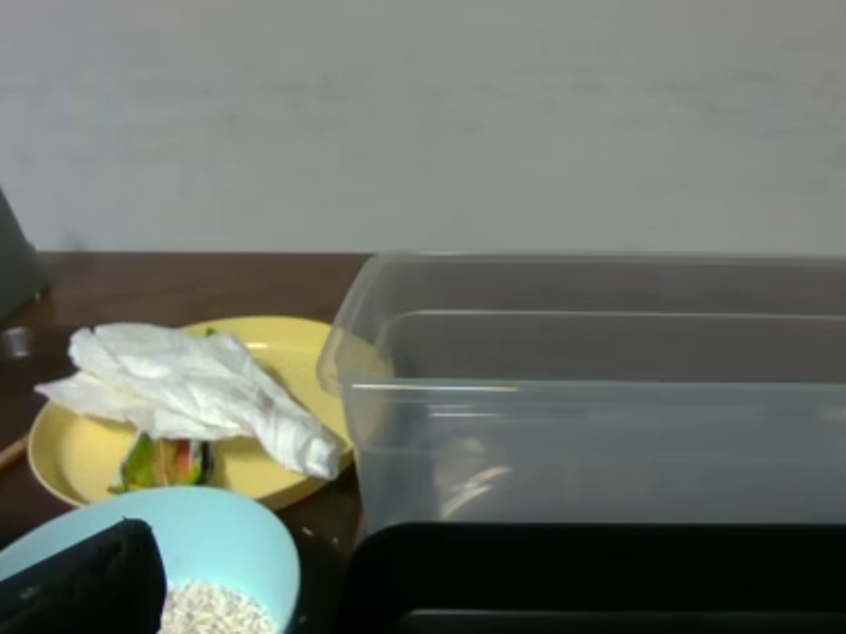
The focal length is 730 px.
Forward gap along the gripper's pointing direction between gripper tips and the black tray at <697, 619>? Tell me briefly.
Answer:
That'd be 14 centimeters.
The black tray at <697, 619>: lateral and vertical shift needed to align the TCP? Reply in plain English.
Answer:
8 centimeters to the right and 16 centimeters down, then it's aligned.
